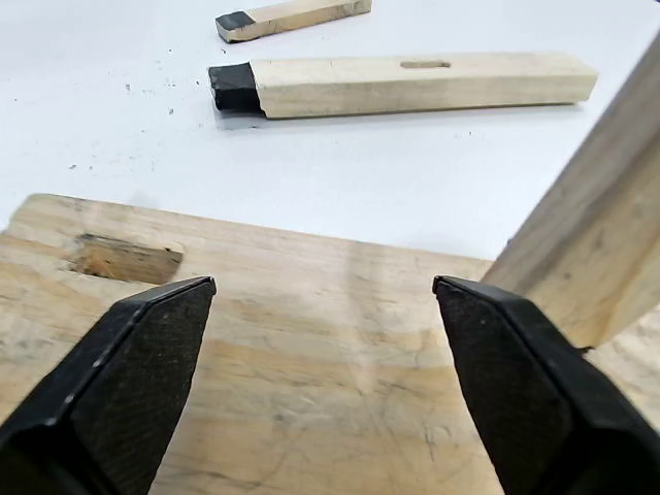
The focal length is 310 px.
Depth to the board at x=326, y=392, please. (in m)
0.105 metres
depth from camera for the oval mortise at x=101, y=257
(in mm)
132 millimetres
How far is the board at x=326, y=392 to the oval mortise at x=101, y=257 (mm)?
109 millimetres
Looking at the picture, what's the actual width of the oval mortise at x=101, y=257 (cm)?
1.7 centimetres
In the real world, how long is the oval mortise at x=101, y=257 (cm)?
4.3 centimetres
